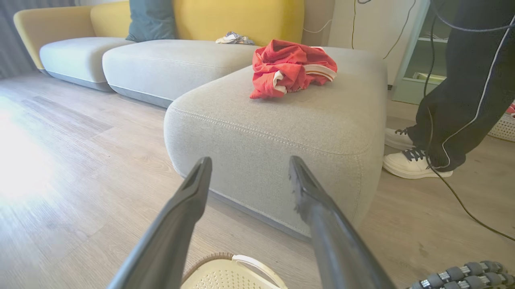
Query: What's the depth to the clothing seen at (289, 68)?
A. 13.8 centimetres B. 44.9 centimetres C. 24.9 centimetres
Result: B.
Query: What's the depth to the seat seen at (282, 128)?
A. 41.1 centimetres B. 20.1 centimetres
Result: A.
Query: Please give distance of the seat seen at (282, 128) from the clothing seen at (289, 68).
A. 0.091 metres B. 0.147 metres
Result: B.
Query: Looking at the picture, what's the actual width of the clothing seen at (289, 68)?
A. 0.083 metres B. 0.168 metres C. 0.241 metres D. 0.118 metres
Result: D.
